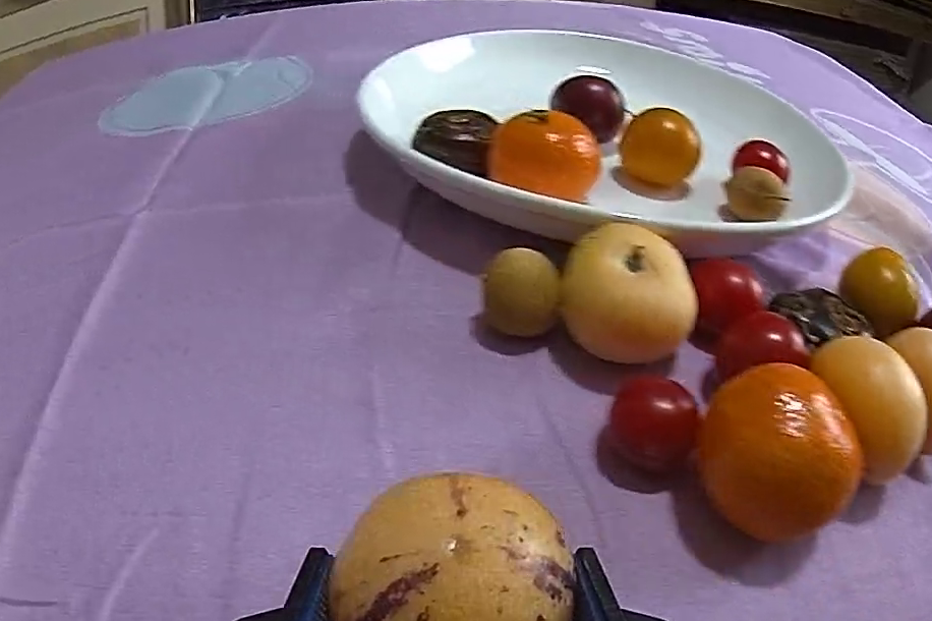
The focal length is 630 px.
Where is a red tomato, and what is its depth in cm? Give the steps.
Location: (656, 412)
Edges: (644, 468), (662, 378)
Size in pixels = sqrt((662 - 644)**2 + (468 - 378)**2) = 92 px
Physical size ~ 2.5 cm
Distance from the camera = focal length * physical size / size in pixels = 630 * 2.5 / 92 = 17.1 cm
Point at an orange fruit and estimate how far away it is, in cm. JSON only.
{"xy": [781, 458], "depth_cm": 13.4}
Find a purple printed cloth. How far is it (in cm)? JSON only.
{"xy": [131, 357], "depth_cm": 20.3}
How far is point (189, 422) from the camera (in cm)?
18.4
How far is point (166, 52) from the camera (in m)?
0.488
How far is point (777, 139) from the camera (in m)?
0.307
